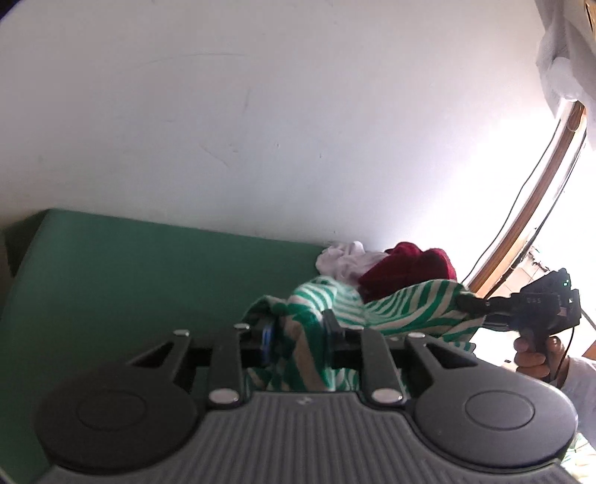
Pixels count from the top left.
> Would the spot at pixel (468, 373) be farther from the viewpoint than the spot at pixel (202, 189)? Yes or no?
No.
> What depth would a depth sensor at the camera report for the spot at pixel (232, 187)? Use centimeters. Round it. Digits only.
45
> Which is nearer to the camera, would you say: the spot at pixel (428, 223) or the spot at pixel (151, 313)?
spot at pixel (151, 313)
